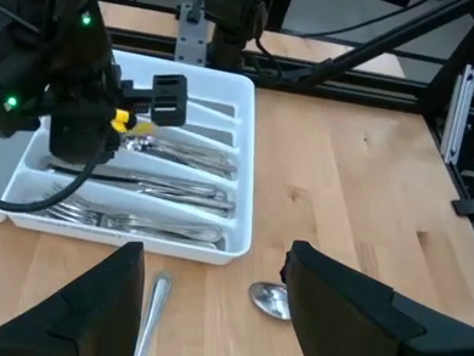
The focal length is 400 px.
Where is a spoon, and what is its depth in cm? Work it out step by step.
Location: (266, 293)
Opposite edges: (269, 283), (269, 315)
Size in the image = 315 - 283 = 32 px
Physical size ≈ 3.5 cm
Depth = focal length · physical size / size in the image = 400 · 3.5 / 32 = 43.8 cm
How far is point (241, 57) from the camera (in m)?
0.641
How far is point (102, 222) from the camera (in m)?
0.432
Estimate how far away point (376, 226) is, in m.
0.513
